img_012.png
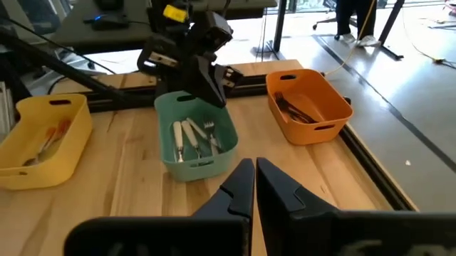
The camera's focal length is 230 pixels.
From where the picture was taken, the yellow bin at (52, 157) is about 383 millimetres away.
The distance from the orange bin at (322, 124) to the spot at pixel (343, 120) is 44 millimetres.
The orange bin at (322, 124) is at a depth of 463 millimetres.
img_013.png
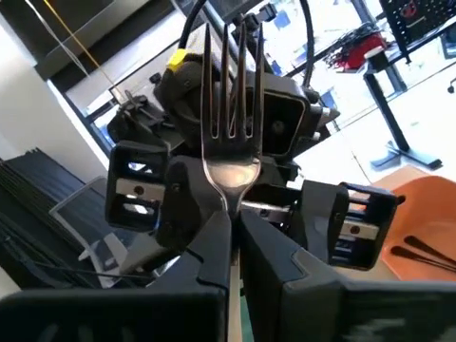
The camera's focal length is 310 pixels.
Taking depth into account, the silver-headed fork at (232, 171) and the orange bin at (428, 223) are 500 millimetres apart.
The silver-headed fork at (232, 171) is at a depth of 116 millimetres.
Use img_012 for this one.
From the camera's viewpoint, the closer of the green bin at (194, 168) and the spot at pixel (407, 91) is the green bin at (194, 168).
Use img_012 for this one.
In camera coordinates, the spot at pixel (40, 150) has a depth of 487 millimetres.
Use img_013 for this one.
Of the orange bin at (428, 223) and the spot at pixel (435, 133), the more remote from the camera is the spot at pixel (435, 133).
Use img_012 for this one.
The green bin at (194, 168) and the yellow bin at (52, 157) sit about 237 millimetres from each other.
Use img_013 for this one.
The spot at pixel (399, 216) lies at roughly 507 millimetres from the camera.
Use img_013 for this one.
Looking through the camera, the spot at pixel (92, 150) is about 3261 millimetres away.
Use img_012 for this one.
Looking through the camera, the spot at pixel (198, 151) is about 490 millimetres away.
